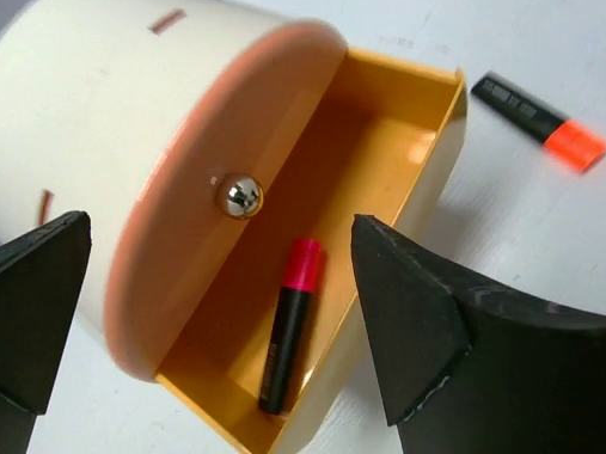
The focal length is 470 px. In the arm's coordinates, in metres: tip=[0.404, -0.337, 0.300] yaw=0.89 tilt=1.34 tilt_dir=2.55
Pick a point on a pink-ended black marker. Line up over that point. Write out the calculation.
Pink-ended black marker: pixel (288, 325)
Spot straight below the gripper: (329, 307)
Gap right in the image ≈ -0.025 m
Gap up in the image ≈ -0.011 m
Image right, in the arm's axes = (cos(yaw), sin(yaw)) = (cos(0.89), sin(0.89)) = (0.629, 0.777)
Image up, in the arm's axes = (-sin(yaw), cos(yaw)) = (-0.777, 0.629)
Move = gap right * image right + gap up * image up = -0.025 * (0.629, 0.777) + (-0.011) * (-0.777, 0.629) = (-0.007, -0.026) m
Target = tip + move = (0.404, -0.337) + (-0.007, -0.026) = (0.397, -0.363) m
Length of the move = sqrt((-0.007)^2 + (-0.026)^2) = 0.027 m
Lined up to begin with (within 0.02 m)? 0.027 >= 0.02, so no
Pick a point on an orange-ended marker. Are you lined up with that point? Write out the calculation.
Orange-ended marker: pixel (543, 122)
Spot straight below the gripper: (329, 307)
Gap right in the image ≈ 0.165 m
Gap up in the image ≈ 0.141 m
Image right, in the arm's axes = (cos(yaw), sin(yaw)) = (cos(0.89), sin(0.89)) = (0.629, 0.777)
Image up, in the arm's axes = (-sin(yaw), cos(yaw)) = (-0.777, 0.629)
Move = gap right * image right + gap up * image up = 0.165 * (0.629, 0.777) + 0.141 * (-0.777, 0.629) = (-0.006, 0.217) m
Target = tip + move = (0.404, -0.337) + (-0.006, 0.217) = (0.398, -0.120) m
Length of the move = sqrt((-0.006)^2 + 0.217^2) = 0.217 m
Lined up (within 0.02 m)? 0.217 >= 0.02, so no
